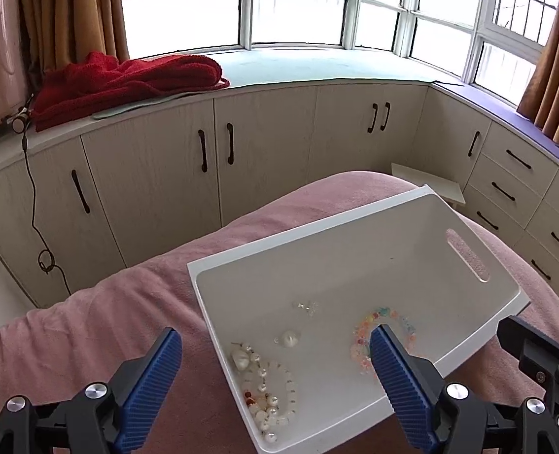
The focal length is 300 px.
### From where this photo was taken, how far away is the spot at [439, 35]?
about 152.9 cm

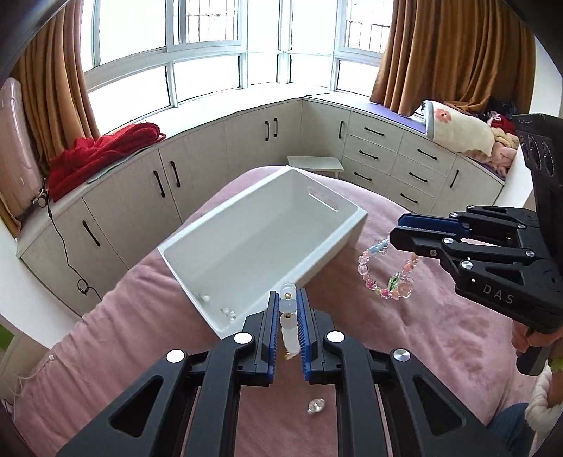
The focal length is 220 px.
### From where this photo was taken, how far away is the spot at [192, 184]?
about 92.0 cm

